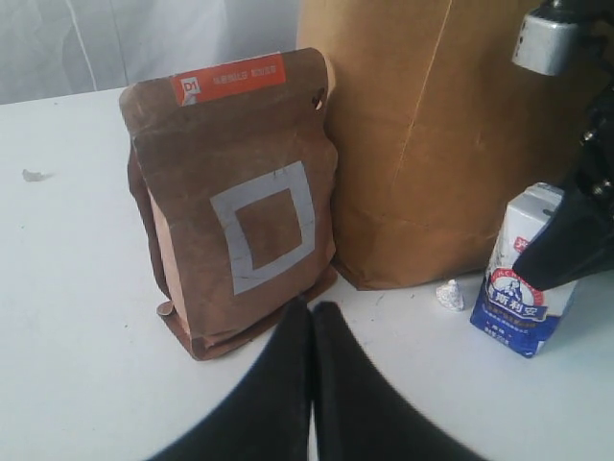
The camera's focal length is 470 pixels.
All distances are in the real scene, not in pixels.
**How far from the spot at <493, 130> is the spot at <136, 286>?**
Roughly 25.8 cm in a straight line.

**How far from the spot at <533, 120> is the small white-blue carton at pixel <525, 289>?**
Roughly 9.7 cm in a straight line.

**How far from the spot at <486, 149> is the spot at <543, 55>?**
Roughly 8.1 cm in a straight line.

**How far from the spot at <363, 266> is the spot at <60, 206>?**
Roughly 27.1 cm in a straight line.

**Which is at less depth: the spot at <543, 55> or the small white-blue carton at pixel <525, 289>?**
The spot at <543, 55>.

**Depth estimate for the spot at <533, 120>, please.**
Maybe 27.4 cm.

